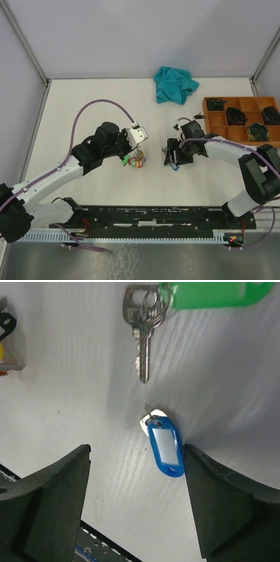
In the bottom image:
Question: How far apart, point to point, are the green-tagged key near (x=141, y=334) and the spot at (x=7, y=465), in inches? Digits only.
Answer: 10.9

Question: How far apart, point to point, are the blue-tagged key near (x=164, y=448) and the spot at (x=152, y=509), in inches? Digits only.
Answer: 2.9

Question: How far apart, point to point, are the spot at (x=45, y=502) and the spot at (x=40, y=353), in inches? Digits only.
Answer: 5.2

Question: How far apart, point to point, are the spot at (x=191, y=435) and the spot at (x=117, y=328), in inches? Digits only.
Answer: 3.1

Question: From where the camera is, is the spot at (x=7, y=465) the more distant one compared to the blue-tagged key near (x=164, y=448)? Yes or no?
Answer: Yes

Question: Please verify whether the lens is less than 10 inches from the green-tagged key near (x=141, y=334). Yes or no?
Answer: Yes

